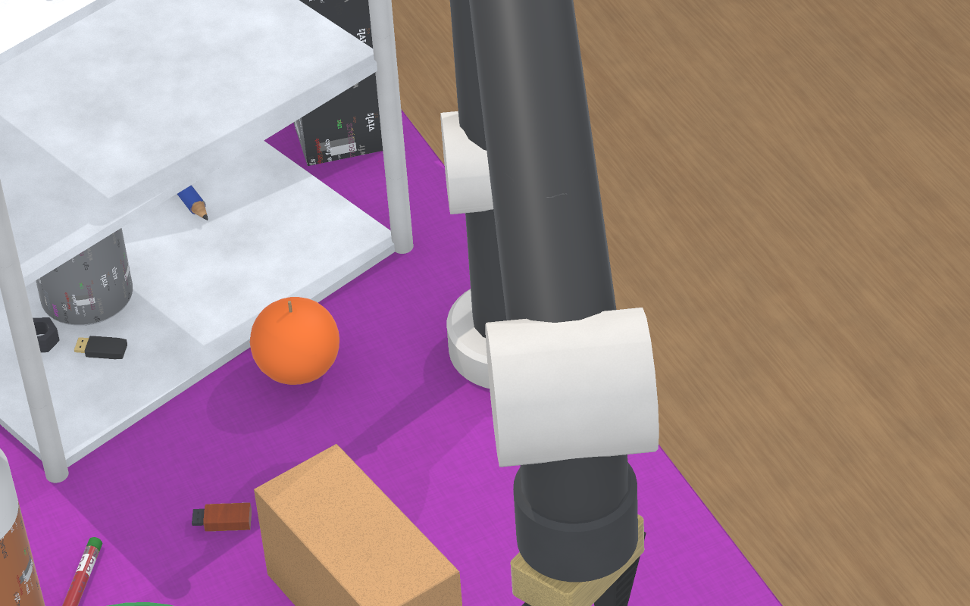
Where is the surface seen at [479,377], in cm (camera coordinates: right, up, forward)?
(-0.4, -5.7, 202.1)

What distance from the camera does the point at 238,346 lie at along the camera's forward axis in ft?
6.77

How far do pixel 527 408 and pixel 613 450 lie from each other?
0.174ft

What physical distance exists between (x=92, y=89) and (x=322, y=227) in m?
0.25

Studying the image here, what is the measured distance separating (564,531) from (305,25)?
776mm

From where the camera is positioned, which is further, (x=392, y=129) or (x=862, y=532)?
(x=862, y=532)

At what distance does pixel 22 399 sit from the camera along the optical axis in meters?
2.03

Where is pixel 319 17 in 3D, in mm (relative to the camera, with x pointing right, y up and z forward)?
(-129, 222, 2051)

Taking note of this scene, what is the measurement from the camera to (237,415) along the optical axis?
202.2 centimetres

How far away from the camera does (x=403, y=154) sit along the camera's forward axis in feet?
6.81

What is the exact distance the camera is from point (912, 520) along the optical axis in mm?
2980

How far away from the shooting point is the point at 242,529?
1936mm

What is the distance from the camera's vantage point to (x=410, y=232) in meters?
2.13

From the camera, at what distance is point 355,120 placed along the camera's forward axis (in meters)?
2.21

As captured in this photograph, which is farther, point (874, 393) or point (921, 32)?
point (921, 32)

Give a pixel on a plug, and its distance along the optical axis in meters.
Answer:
[223,516], 1.934 meters

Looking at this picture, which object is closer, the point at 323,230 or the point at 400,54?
the point at 323,230

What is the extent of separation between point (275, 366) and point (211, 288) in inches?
5.34
